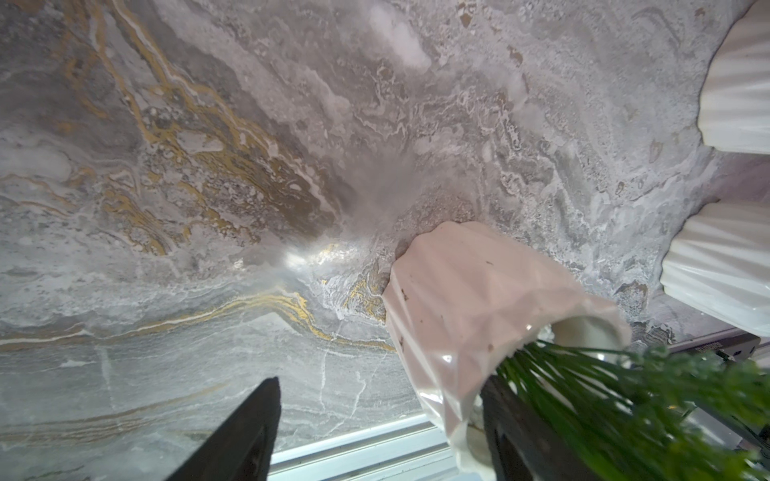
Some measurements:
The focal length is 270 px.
Is my end effector aligned on the orange-flowered gypsophila pot at (470, 300) inside 1.8 cm?
Options: No | Yes
No
how far in front of the tool tip is the orange-flowered gypsophila pot at (470, 300), along the approach
Options: 1.0 cm | 2.0 cm | 4.1 cm | 8.4 cm
2.0 cm
